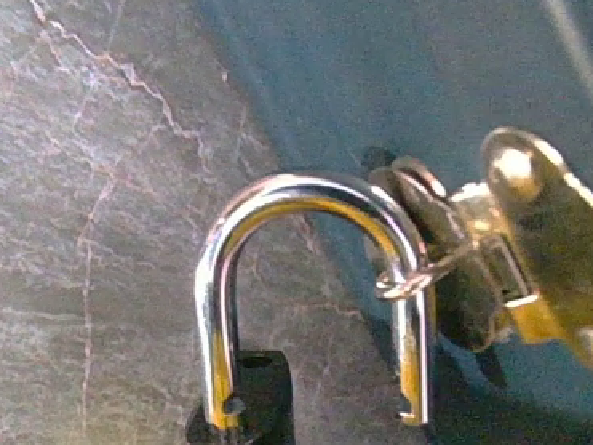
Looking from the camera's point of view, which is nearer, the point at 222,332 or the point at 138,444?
the point at 222,332

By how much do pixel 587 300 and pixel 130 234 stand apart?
0.227ft

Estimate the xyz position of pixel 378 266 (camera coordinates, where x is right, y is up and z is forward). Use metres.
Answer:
(0.009, -0.005, 0.073)

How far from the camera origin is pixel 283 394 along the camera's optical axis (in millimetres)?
82

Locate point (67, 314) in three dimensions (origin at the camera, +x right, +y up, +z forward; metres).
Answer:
(-0.037, -0.015, 0.098)

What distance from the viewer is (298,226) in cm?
11.0

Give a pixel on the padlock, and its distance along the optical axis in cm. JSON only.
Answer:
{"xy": [243, 444], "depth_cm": 7.0}

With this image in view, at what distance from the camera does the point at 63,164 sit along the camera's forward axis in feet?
0.326

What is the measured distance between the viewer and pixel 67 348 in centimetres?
9.8

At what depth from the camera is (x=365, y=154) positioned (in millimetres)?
83

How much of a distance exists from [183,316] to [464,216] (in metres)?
0.054

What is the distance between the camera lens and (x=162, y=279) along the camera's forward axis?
10.3cm

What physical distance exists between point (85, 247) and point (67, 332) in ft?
0.046

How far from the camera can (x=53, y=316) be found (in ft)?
0.319

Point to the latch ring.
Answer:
(401, 271)

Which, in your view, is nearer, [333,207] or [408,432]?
[333,207]

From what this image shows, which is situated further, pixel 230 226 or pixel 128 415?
pixel 128 415

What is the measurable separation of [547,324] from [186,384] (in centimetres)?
6.1

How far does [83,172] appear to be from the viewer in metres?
0.100
